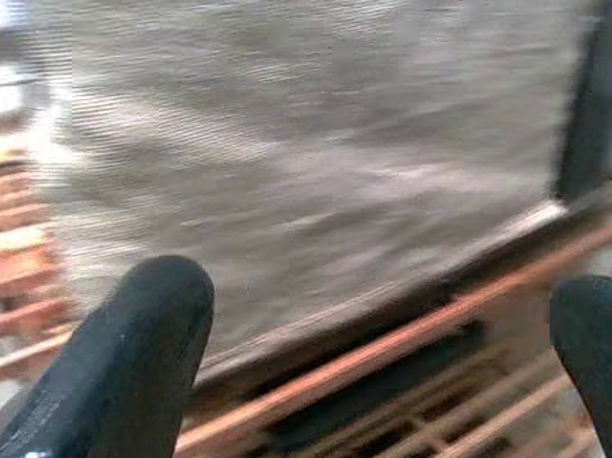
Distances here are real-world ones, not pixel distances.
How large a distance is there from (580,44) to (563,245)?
0.167m

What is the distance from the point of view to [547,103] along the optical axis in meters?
0.360

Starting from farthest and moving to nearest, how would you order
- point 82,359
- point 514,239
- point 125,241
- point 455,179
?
point 514,239, point 455,179, point 125,241, point 82,359

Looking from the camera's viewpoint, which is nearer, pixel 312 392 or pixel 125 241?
pixel 125 241

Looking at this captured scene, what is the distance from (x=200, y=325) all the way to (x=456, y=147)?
260 millimetres

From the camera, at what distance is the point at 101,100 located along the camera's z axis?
0.729 ft

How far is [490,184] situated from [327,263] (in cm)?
12.8

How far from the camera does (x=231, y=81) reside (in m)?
0.237

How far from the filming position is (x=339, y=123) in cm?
27.3

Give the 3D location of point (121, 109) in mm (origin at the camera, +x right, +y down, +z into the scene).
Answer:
(-73, -48, 225)

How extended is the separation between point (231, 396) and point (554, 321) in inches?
10.72

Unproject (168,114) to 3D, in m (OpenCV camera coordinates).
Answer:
(-0.056, -0.047, 0.232)

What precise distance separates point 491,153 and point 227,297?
0.189 meters

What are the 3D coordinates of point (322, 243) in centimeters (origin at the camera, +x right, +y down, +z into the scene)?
(0.9, 0.8, 30.6)

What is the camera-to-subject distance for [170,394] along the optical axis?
0.085 m

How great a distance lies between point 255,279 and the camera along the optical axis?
29.6 centimetres

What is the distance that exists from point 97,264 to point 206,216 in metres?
0.054

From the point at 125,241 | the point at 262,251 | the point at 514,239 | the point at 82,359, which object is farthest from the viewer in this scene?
the point at 514,239

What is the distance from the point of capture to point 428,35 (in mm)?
277

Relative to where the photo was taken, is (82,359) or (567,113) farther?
(567,113)

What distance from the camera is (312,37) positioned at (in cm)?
24.4

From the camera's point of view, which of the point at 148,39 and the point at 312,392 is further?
the point at 312,392

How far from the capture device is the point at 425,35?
0.906 ft
